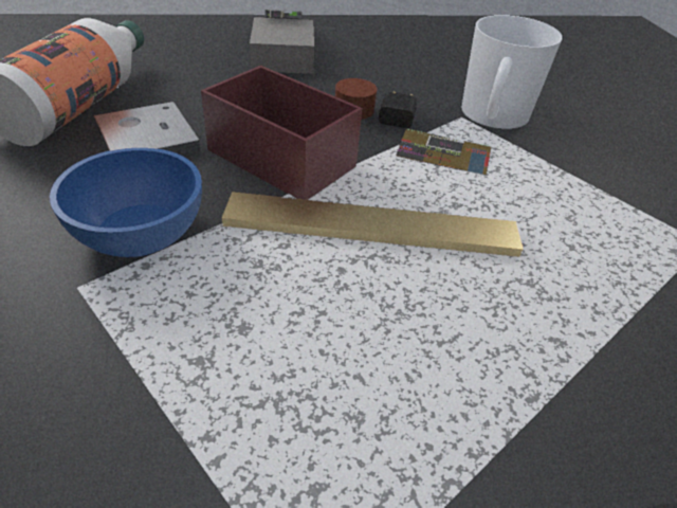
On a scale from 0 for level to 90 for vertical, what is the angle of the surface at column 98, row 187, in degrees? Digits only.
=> 63
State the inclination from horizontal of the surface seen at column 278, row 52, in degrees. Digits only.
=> 90
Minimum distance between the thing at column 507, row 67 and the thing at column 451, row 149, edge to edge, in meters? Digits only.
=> 0.027
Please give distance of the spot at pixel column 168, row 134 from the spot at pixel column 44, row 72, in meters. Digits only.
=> 0.111
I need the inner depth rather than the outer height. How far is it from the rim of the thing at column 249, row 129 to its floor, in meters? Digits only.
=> 0.056
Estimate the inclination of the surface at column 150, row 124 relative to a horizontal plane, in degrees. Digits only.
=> 0
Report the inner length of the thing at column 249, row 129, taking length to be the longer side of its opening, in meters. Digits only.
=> 0.112
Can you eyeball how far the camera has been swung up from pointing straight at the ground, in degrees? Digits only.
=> 48
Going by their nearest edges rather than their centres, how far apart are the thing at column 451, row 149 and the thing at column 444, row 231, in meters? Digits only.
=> 0.075
